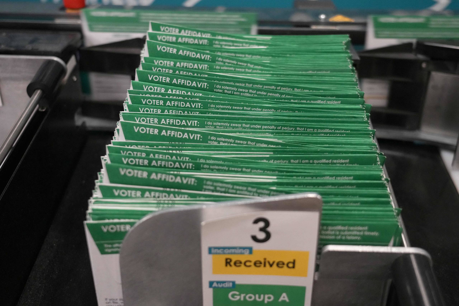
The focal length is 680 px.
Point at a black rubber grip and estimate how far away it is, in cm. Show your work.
Pixel: (47, 78)
Edges: (30, 96), (59, 63)
Apparent size = √((59 - 30)² + (96 - 63)²) = 44 px
Physical size ≈ 4.9 cm
Depth = focal length · physical size / apparent size = 680 · 4.9 / 44 = 75.7 cm
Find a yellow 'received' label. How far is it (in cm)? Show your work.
Pixel: (262, 263)
Edges: (212, 264), (307, 262)
Apparent size = √((307 - 212)² + (264 - 262)²) = 95 px
Physical size ≈ 7.1 cm
Depth = focal length · physical size / apparent size = 680 · 7.1 / 95 = 50.8 cm
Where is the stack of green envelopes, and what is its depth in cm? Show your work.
Pixel: (244, 135)
Edges: (118, 128), (373, 139)
Apparent size = √((373 - 118)² + (139 - 128)²) = 255 px
Physical size ≈ 20.9 cm
Depth = focal length · physical size / apparent size = 680 · 20.9 / 255 = 55.7 cm
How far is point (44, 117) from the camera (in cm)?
74.3
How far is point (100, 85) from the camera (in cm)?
87.5
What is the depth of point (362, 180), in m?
0.530
